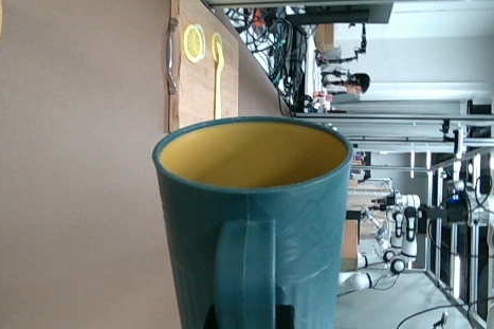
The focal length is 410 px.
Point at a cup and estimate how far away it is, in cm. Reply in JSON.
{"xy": [236, 268], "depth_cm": 11.3}
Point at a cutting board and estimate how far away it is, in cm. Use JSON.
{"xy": [191, 104], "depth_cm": 68.9}
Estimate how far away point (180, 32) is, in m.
0.642
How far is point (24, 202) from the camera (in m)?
0.362
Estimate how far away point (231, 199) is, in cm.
12.3
